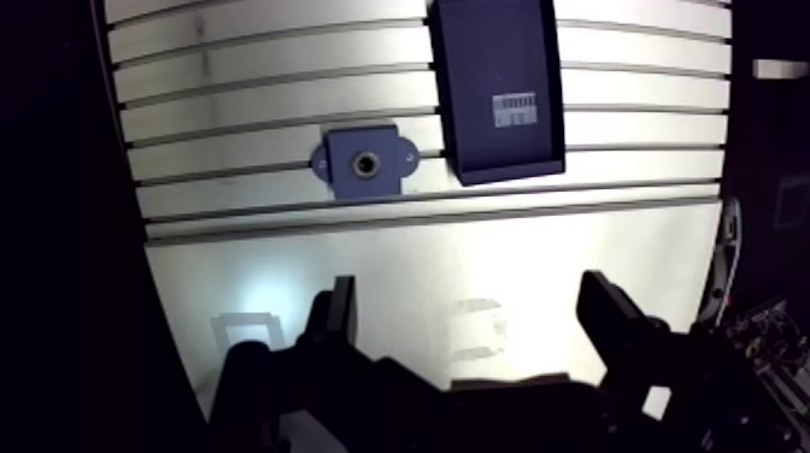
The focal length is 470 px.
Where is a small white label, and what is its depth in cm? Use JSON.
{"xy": [515, 111], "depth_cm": 49.3}
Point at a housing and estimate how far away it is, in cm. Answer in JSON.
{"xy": [362, 160], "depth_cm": 49.9}
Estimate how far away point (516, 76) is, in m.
0.477
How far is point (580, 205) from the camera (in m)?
0.547
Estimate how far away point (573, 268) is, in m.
0.576
